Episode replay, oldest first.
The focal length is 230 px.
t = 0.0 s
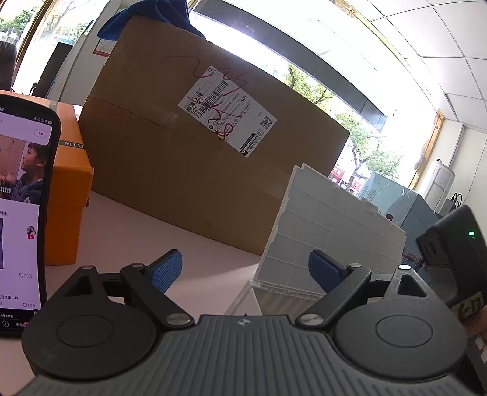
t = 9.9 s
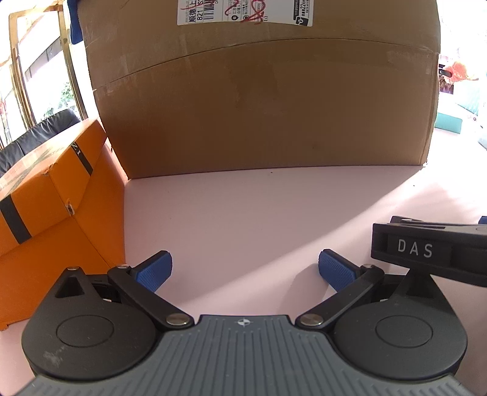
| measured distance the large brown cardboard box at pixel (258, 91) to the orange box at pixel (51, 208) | 201 millimeters |
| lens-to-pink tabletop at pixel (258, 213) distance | 207 millimeters |
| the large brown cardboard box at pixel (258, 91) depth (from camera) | 207 millimeters |
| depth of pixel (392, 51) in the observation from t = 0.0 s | 1841 millimeters |
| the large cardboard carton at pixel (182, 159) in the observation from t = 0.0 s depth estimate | 326 millimeters |
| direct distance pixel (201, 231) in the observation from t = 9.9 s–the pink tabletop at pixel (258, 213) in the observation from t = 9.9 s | 53 millimeters |
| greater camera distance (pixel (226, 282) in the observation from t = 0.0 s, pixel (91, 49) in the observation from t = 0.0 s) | Pixel (91, 49) in the observation from t = 0.0 s |
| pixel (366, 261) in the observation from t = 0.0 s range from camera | 204 millimeters |
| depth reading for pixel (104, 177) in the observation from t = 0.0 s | 312 millimeters |
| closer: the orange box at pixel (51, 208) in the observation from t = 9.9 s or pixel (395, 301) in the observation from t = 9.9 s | Pixel (395, 301) in the observation from t = 9.9 s |
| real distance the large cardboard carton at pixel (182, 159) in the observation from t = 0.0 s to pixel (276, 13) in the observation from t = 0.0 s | 3546 millimeters |
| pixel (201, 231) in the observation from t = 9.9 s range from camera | 200 millimeters |
